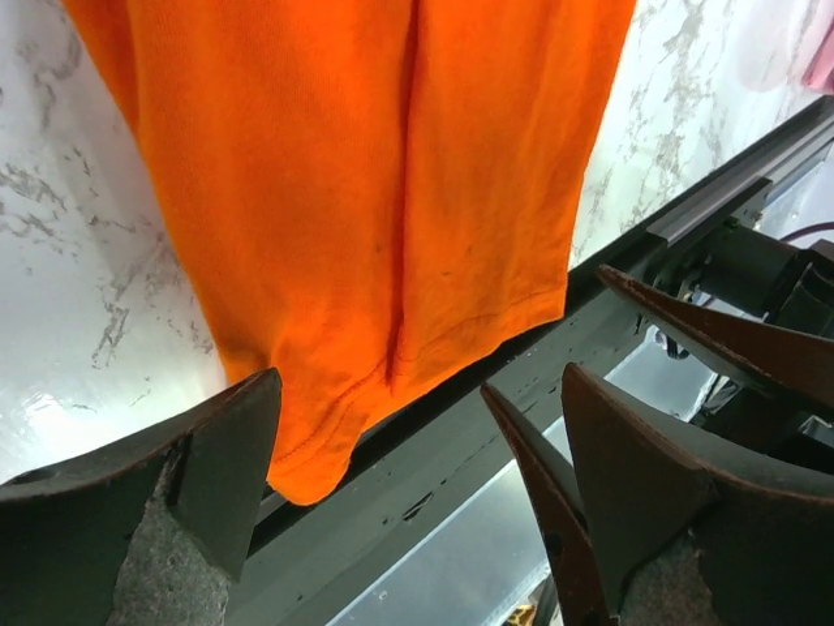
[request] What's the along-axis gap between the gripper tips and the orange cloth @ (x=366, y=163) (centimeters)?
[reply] 5cm
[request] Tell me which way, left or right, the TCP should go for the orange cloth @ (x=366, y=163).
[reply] left
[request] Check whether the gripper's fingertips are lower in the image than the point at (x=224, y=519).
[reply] no
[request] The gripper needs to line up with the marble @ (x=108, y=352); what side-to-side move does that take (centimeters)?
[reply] 8cm to the left
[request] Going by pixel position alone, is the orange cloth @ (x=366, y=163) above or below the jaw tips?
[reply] above
